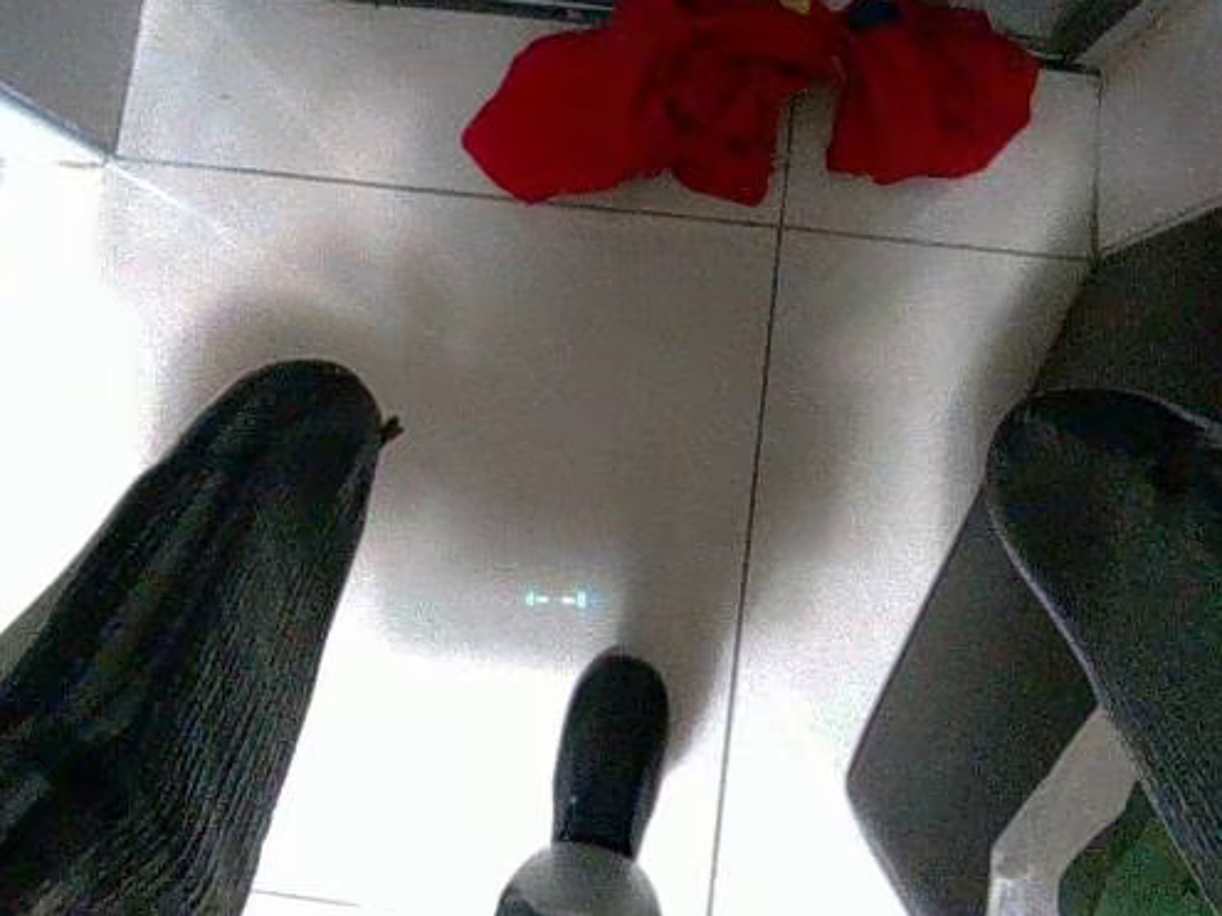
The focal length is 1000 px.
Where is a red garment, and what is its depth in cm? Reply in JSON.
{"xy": [680, 87], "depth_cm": 63.5}
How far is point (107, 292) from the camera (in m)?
0.699
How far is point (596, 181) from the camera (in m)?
0.664
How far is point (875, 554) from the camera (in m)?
0.660
